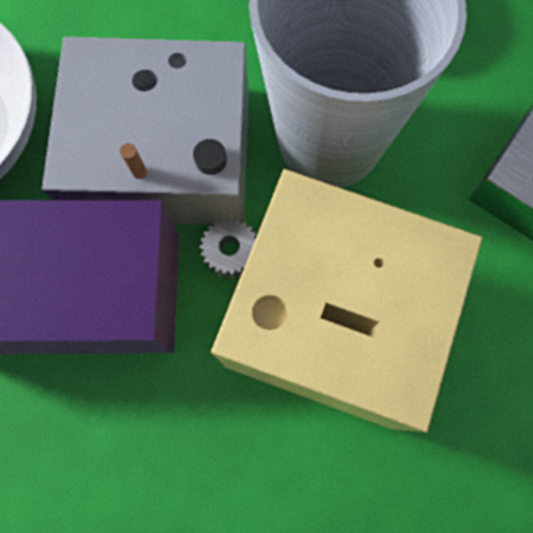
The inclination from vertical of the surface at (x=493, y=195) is 0°.
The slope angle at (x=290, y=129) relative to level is 83°.
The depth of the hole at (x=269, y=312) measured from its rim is 0.7 cm.
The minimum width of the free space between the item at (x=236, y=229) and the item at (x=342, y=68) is 3.9 cm.
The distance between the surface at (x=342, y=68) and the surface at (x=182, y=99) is 8.6 cm.
